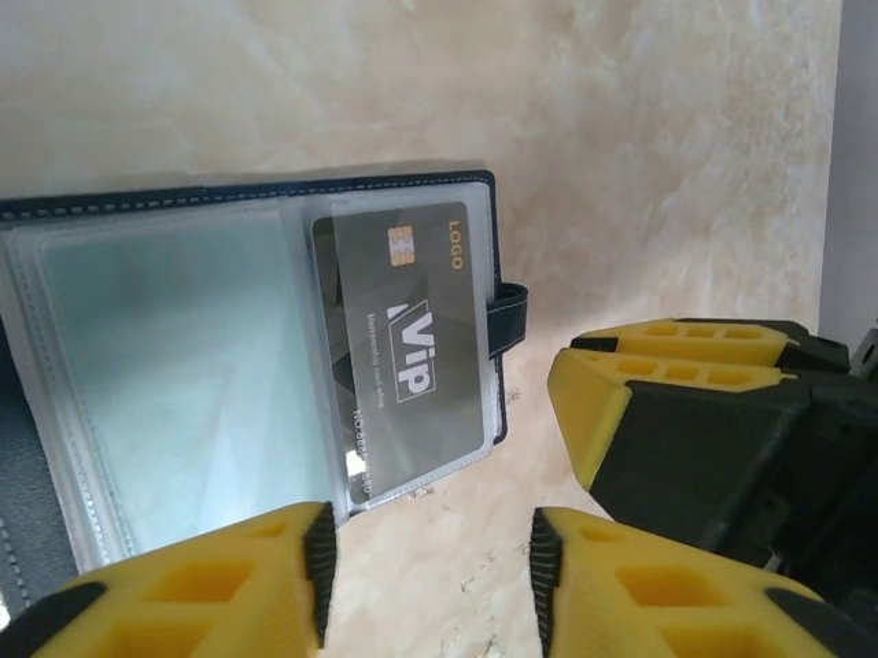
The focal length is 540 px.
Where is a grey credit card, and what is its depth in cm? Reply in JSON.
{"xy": [394, 267], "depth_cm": 16.0}
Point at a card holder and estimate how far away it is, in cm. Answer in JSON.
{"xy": [47, 287], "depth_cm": 10.7}
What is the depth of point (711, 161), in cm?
31.5
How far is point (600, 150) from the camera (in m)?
0.240
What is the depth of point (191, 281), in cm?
12.5
